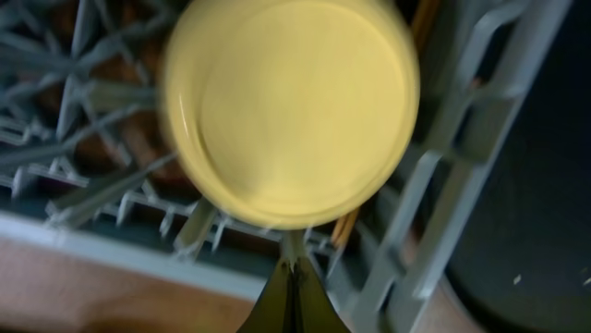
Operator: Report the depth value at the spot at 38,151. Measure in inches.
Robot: It's 6.9 in away.
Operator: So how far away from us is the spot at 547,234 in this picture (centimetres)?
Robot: That's 24.6 cm.
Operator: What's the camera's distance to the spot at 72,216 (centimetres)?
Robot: Its depth is about 12.6 cm.
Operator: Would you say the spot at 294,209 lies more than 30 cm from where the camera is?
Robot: No.
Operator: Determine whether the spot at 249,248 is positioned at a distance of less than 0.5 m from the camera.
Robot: Yes.
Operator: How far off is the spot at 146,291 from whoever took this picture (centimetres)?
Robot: I'd estimate 23.8 cm.
